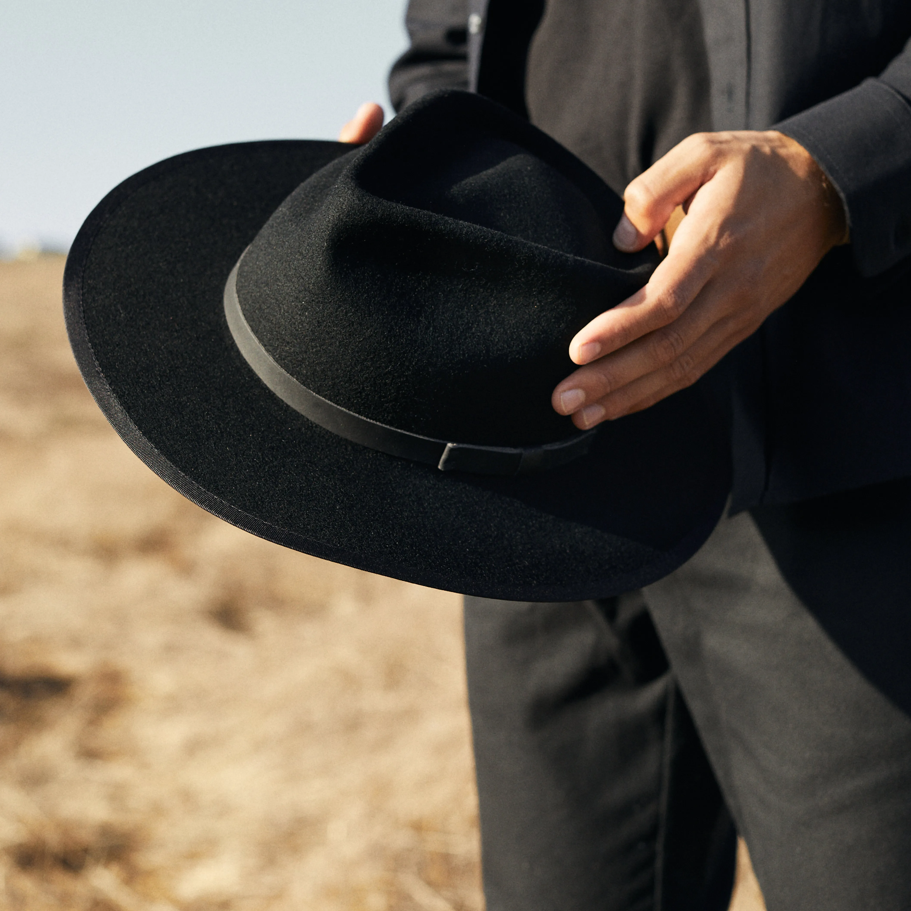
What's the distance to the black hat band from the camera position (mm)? The camera is 573 millimeters from the black hat band.
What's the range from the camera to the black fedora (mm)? Looks like 560 millimeters.
